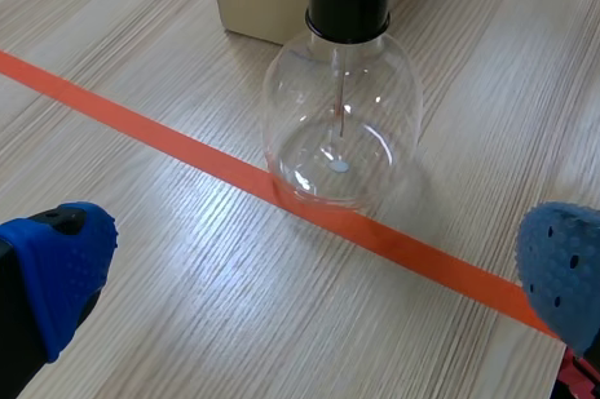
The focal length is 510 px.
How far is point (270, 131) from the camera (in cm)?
29.2
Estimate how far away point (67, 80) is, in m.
0.40
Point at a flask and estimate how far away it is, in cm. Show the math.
Location: (343, 93)
Edge pixels: (274, 60), (409, 60)
Apparent span = 409 - 274 = 135 px
True span ≈ 7.2 cm
Depth = focal length × true span / apparent span = 510 × 7.2 / 135 = 27.2 cm
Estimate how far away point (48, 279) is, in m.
0.09
